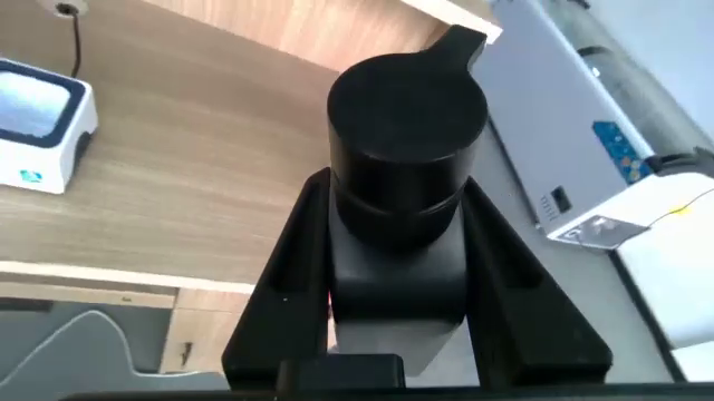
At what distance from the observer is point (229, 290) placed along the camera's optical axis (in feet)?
1.498

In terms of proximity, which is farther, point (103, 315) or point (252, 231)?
point (103, 315)

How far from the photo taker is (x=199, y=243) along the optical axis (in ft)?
1.504

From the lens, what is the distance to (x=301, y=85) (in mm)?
705

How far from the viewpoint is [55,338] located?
0.848 m

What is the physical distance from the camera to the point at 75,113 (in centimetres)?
39.3

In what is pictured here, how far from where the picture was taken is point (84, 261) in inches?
15.12

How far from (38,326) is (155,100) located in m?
0.698

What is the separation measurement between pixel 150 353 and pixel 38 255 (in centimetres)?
68.5

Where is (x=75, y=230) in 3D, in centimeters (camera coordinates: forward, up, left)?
(39.5, -3.4, 30.7)

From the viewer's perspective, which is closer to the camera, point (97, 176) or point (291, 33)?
point (97, 176)

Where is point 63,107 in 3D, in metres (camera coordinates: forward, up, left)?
(0.392, 0.100, 0.318)

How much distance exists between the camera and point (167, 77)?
0.575 metres

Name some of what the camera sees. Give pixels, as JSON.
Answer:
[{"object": "round cap", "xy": [407, 105]}, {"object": "white chest freezer", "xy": [602, 145]}]

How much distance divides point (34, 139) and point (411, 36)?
0.636 meters

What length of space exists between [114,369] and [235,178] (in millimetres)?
694

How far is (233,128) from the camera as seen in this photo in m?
0.583

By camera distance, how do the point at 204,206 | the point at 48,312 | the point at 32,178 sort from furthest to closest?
the point at 48,312 > the point at 204,206 > the point at 32,178
